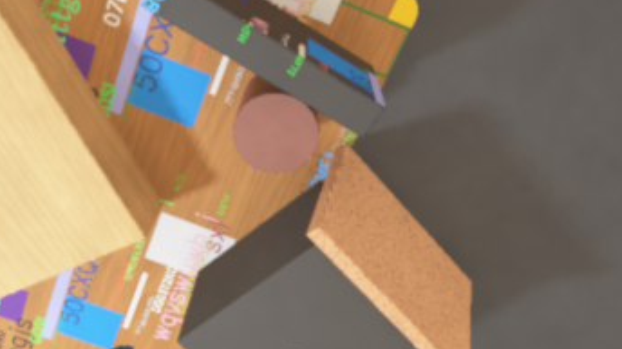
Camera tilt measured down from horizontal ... 64 deg
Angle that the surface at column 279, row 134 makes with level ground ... 0 deg
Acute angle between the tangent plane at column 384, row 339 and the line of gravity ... 90 deg
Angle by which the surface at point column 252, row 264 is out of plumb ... 0 deg
